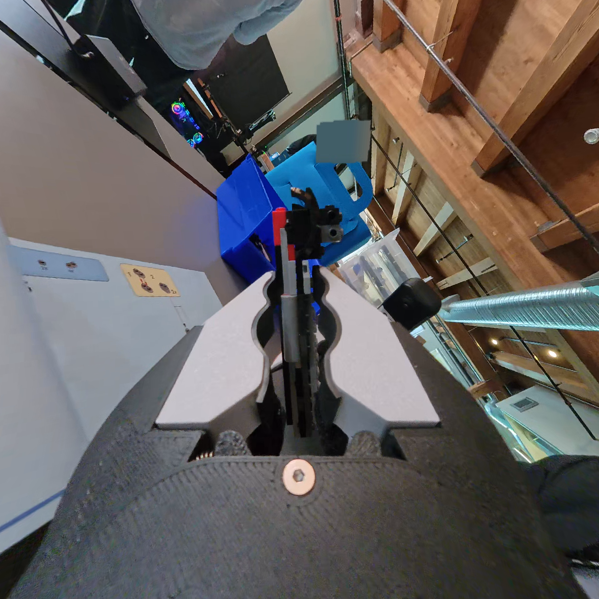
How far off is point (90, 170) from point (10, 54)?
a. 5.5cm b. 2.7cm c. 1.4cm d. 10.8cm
d
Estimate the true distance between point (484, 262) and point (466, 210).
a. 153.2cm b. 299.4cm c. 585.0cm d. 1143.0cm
a
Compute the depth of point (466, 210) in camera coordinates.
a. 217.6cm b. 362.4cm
b
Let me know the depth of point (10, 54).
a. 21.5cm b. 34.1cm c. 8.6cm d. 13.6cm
a
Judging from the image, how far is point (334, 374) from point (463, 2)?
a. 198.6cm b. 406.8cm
b
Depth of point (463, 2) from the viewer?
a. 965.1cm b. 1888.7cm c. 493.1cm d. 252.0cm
d
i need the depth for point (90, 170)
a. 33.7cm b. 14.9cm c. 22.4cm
c
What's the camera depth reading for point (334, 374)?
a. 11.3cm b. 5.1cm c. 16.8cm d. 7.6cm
d
